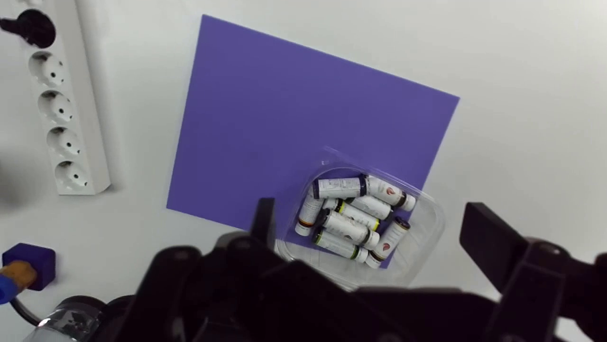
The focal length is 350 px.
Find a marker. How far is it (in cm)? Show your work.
Position in the image: (325, 240)
Opposite edges: (314, 233), (365, 259)
Apparent size = √((365 - 314)² + (259 - 233)²) = 57 px
True size ≈ 8.0 cm
Depth = focal length × true size / apparent size = 350 × 8.0 / 57 = 49.1 cm
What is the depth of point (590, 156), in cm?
45.8
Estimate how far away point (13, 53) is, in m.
0.416
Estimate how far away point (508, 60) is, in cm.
41.8
